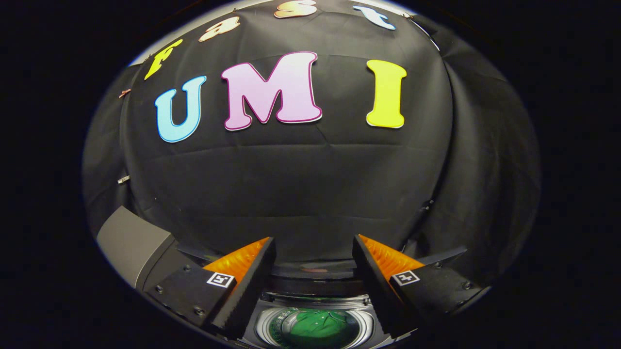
1. What's the distance to the spot at (x=251, y=183) from the camera position? Use a full sentence.
The spot at (x=251, y=183) lies at roughly 22.8 in from the camera.
2. What distance is the spot at (x=189, y=154) from the camera at? Use a full sentence.
Seen from the camera, the spot at (x=189, y=154) lies at a depth of 20.4 in.
3. Which one is more distant from the lens: the spot at (x=183, y=174) or the spot at (x=207, y=223)? Use a full sentence.
As for the spot at (x=183, y=174) and the spot at (x=207, y=223), the farther away is the spot at (x=207, y=223).
4. Estimate the camera's range to the spot at (x=379, y=281). Use a full sentence.
The spot at (x=379, y=281) lies at roughly 2.7 in from the camera.
5. Checking: how far is the spot at (x=352, y=135) from my camera right now? Use a full sentence.
The distance from the camera to the spot at (x=352, y=135) is 19.4 in.
6. Let me check the distance from the spot at (x=352, y=135) to the spot at (x=183, y=174). Use a full sentence.
Measured point to point, the spot at (x=352, y=135) and the spot at (x=183, y=174) are 31.1 in apart.
7. How far is the spot at (x=312, y=254) from where the picture was taken? Use a full sentence.
Along the camera's viewing axis, the spot at (x=312, y=254) is 30.4 in out.
